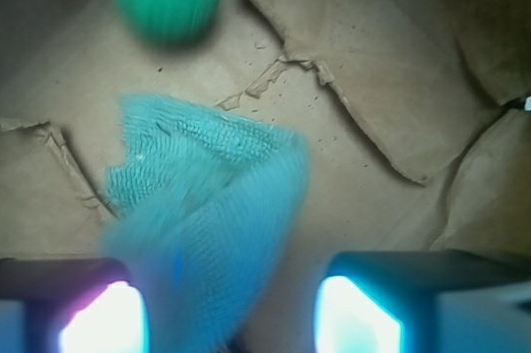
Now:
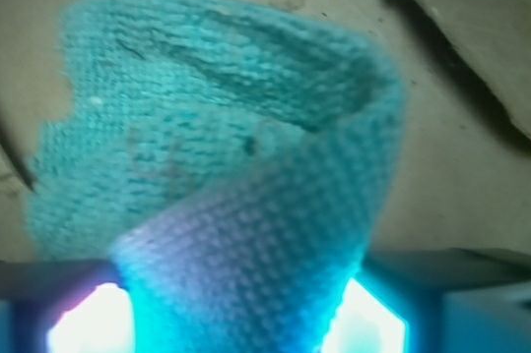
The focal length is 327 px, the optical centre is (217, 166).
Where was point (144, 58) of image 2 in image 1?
[170, 136]
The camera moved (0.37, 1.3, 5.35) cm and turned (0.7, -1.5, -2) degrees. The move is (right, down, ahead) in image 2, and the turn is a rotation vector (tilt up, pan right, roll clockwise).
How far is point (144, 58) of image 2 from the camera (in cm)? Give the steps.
Same point in image 1: (170, 136)
Lens distortion: small
With the camera's turn undone = (170, 136) rotated by (-0.7, 1.5, 2) degrees = (180, 139)
Disparity in y = 139 - 58 = 81 px
Pixels from centre = 139 - 166 = -27 px
Depth = (focal length * move down - pixels from centre * move ahead) / disparity = (327 * 1.3 - (-27) * 5.35) / 81 = (425.1 - (-144.45)) / 81 = 569.55 / 81 = 7.0 cm
